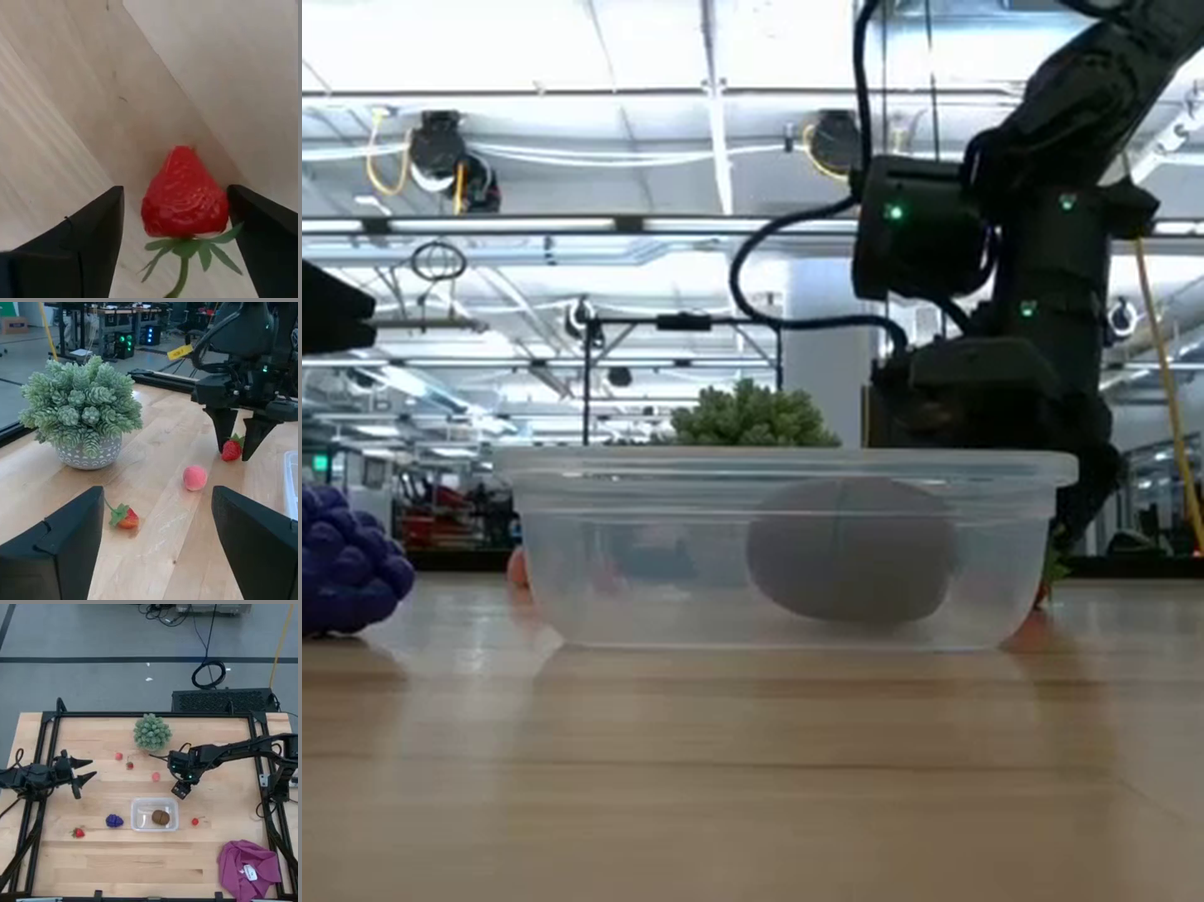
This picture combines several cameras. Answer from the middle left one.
**Question:** How far in front of the tool tip does the strawberry @ 231,449 sit along the gripper's pointing direction, ignoring sideways offset?
**Answer:** Approximately 301 mm

**Question:** left/right distance from the fingertips to the strawberry @ 231,449
**Answer:** Right by 138 mm

